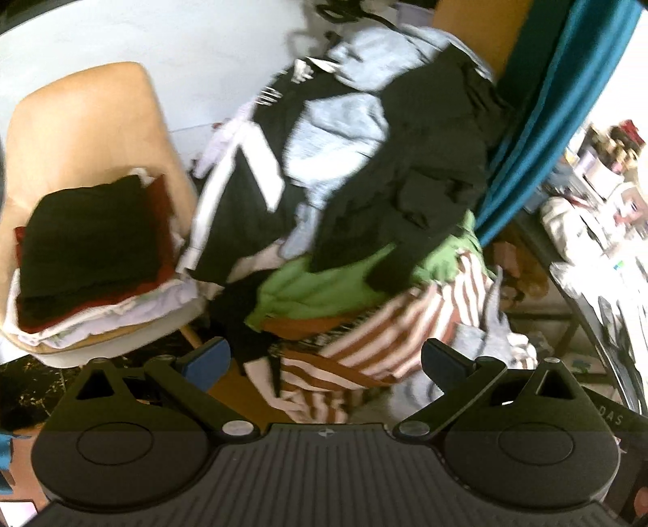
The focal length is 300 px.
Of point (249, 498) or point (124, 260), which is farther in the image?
point (124, 260)

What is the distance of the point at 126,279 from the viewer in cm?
47.2

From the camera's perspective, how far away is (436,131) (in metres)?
0.444

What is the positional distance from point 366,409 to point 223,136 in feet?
1.983

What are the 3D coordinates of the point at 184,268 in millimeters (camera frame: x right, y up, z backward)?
(-262, -2, -523)

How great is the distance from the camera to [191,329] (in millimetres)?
837

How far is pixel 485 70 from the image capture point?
1.556 feet

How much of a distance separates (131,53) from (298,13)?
0.969 m

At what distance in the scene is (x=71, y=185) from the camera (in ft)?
1.809

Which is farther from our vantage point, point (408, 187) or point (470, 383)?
point (408, 187)

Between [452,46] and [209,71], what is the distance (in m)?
1.465

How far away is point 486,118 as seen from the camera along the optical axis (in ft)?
1.548

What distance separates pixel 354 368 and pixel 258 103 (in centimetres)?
54.3

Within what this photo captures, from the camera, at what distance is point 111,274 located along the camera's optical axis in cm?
45.6

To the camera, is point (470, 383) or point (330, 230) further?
point (330, 230)

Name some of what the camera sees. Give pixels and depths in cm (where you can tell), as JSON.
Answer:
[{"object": "brown-and-white striped garment", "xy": [365, 345], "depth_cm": 42.0}, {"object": "tan chair", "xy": [81, 122]}, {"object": "teal curtain", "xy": [559, 114], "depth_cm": 40.1}]

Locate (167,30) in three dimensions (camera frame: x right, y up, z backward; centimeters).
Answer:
(-80.9, 120.6, -102.4)

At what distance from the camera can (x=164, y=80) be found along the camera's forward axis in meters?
1.258
